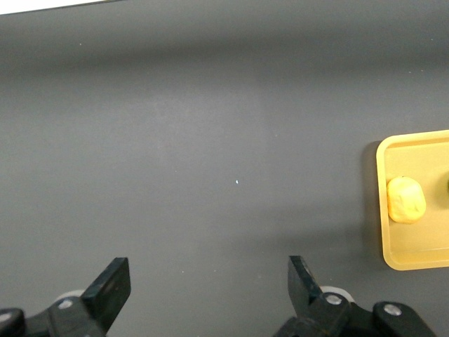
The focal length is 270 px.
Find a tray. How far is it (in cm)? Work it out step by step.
Location: (417, 156)
Edges: (412, 134), (412, 269)
Size in the image = 269 - 134 = 135 px
Actual size ~ 26.3 cm
Depth = focal length * actual size / size in the image = 270 * 26.3 / 135 = 52.6 cm
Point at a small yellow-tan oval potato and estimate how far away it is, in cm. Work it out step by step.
Location: (405, 199)
Edges: (405, 177), (408, 223)
Size in the image = sqrt((408 - 405)**2 + (223 - 177)**2) = 46 px
Actual size ~ 8.6 cm
Depth = focal length * actual size / size in the image = 270 * 8.6 / 46 = 50.5 cm
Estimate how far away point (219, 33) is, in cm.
53.5
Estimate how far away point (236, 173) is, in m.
0.553
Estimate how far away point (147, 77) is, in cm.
54.5
